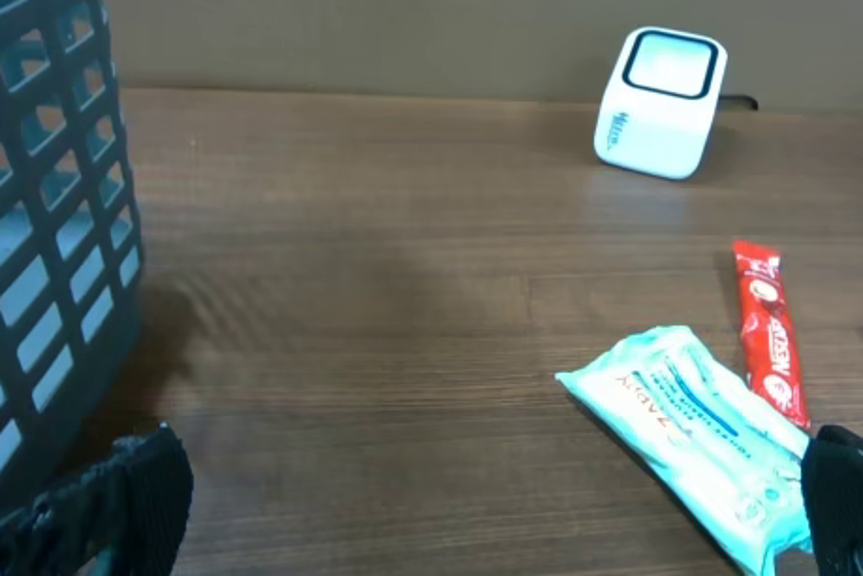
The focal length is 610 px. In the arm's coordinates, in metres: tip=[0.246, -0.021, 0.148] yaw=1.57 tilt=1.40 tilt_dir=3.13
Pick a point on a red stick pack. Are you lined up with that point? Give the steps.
Red stick pack: pixel (768, 328)
Where the gripper would land if lowered vertically: below the picture
Offset right in the picture ~ 0.167 m
Offset up in the picture ~ 0.204 m
Picture right, in the arm's axes = (cos(yaw), sin(yaw)) = (cos(1.57), sin(1.57)) = (0.001, 1.000)
Picture up, in the arm's axes = (-sin(yaw), cos(yaw)) = (-1.000, 0.001)
Move = offset right * picture right + offset up * picture up = 0.167 * (0.001, 1.000) + 0.204 * (-1.000, 0.001) = (-0.204, 0.167) m
Target = tip + move = (0.246, -0.021) + (-0.204, 0.167) = (0.042, 0.146) m
Length of the move = sqrt((-0.204)**2 + 0.167**2) = 0.264 m
Lined up (within 0.02 m)? 0.264 >= 0.02, so no
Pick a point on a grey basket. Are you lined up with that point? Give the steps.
Grey basket: pixel (19, 213)
Where the gripper would land if lowered vertically: below the picture
Offset right in the picture ~ -0.167 m
Offset up in the picture ~ 0.120 m
Picture right, in the arm's axes = (cos(yaw), sin(yaw)) = (cos(1.57), sin(1.57)) = (0.001, 1.000)
Picture up, in the arm's axes = (-sin(yaw), cos(yaw)) = (-1.000, 0.001)
Move = offset right * picture right + offset up * picture up = -0.167 * (0.001, 1.000) + 0.120 * (-1.000, 0.001) = (-0.120, -0.167) m
Target = tip + move = (0.246, -0.021) + (-0.120, -0.167) = (0.126, -0.188) m
Length of the move = sqrt((-0.120)**2 + (-0.167)**2) = 0.206 m
Lined up (within 0.02 m)? 0.206 >= 0.02, so no
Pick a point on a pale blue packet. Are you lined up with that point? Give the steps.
Pale blue packet: pixel (709, 433)
Where the gripper would land if lowered vertically: below the picture
Offset right in the picture ~ 0.105 m
Offset up in the picture ~ 0.117 m
Picture right, in the arm's axes = (cos(yaw), sin(yaw)) = (cos(1.57), sin(1.57)) = (0.001, 1.000)
Picture up, in the arm's axes = (-sin(yaw), cos(yaw)) = (-1.000, 0.001)
Move = offset right * picture right + offset up * picture up = 0.105 * (0.001, 1.000) + 0.117 * (-1.000, 0.001) = (-0.117, 0.105) m
Target = tip + move = (0.246, -0.021) + (-0.117, 0.105) = (0.129, 0.084) m
Length of the move = sqrt((-0.117)**2 + 0.105**2) = 0.157 m
Lined up (within 0.02 m)? 0.157 >= 0.02, so no
